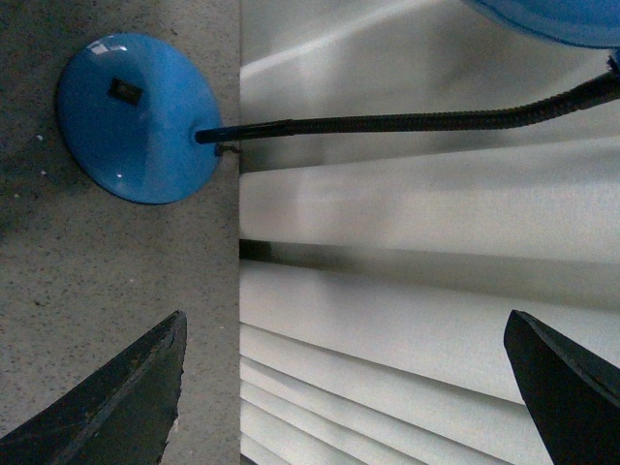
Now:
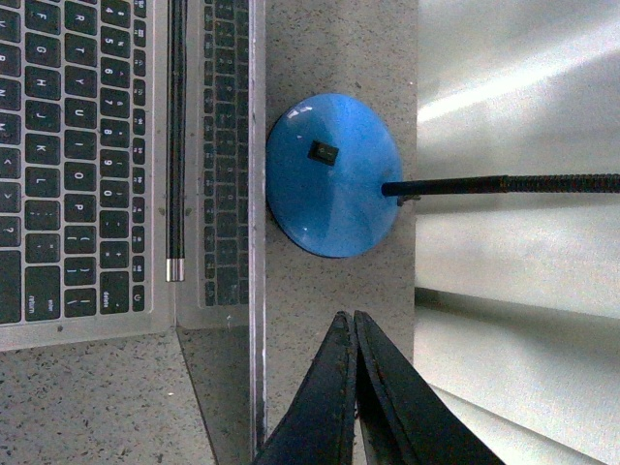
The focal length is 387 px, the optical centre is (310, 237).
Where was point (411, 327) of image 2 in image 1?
[236, 275]
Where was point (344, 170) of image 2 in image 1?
[156, 114]
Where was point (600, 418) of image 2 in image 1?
[369, 326]
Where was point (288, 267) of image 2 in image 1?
[94, 212]
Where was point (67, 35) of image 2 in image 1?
out of view
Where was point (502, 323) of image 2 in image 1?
[311, 263]
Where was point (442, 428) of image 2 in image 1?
on the gripper
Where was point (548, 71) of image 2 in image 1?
[337, 35]
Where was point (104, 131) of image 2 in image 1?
out of view
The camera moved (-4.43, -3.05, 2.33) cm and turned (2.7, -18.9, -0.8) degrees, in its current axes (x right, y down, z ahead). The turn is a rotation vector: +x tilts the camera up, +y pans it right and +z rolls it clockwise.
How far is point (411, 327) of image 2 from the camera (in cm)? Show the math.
Match in image 1: (236, 275)
Lens distortion: small
Without the rotation = (236, 275) rotated by (-2.7, 18.9, 0.8) degrees = (364, 293)
Shift in x = 364 - 411 = -47 px
Pixels from centre = 364 - 310 = 54 px
Depth = (focal length · move right - pixels from centre · move ahead) / shift = (387 · (-4.43) - 54 · 2.33) / (-47) = (-1714.41 - 125.82) / (-47) = -1840.23 / (-47) = 39.2 cm
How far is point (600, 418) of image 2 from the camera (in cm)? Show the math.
Match in image 1: (369, 326)
Lens distortion: small
Without the rotation = (369, 326) rotated by (-2.7, 18.9, 0.8) degrees = (512, 359)
Shift in x = 512 - 600 = -88 px
Pixels from centre = 512 - 310 = 202 px
Depth = (focal length · move right - pixels from centre · move ahead) / shift = (387 · (-4.43) - 202 · 2.33) / (-88) = (-1714.41 - 470.66) / (-88) = -2185.07 / (-88) = 24.8 cm
